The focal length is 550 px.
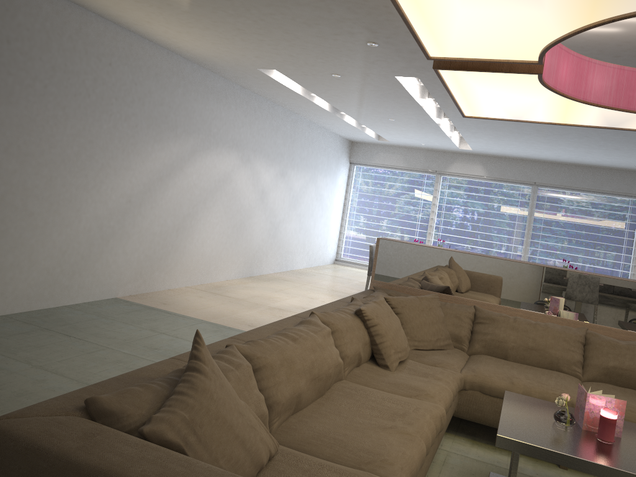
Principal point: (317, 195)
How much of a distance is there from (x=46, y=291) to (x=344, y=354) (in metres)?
3.02

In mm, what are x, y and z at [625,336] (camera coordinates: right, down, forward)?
(1989, 911, 3548)

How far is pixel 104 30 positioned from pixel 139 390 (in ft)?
13.3

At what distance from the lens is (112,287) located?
5261mm

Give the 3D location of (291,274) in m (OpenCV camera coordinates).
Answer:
(-0.42, 1.25, 8.72)

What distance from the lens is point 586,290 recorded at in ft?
12.0

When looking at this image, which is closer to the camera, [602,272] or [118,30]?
[118,30]

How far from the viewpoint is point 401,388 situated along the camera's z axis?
2631 millimetres

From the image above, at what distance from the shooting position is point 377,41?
424 centimetres

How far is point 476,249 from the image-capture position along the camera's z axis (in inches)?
405

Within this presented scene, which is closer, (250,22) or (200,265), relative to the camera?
(250,22)

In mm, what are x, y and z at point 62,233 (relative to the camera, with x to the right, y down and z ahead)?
(-2150, 324, 4619)

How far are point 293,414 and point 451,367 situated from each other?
1387 mm

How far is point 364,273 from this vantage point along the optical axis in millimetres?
10220

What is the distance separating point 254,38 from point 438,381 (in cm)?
313

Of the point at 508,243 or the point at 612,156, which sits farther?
the point at 508,243

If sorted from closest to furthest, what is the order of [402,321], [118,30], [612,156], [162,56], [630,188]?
1. [402,321]
2. [118,30]
3. [162,56]
4. [612,156]
5. [630,188]

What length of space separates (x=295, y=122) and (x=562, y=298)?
18.3 feet

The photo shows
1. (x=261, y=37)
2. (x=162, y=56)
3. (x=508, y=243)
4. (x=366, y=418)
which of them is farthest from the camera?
(x=508, y=243)

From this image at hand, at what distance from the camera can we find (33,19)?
410 centimetres

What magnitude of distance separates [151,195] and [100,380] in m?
2.68

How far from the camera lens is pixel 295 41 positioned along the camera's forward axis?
180 inches

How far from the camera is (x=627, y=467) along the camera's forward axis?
204 centimetres
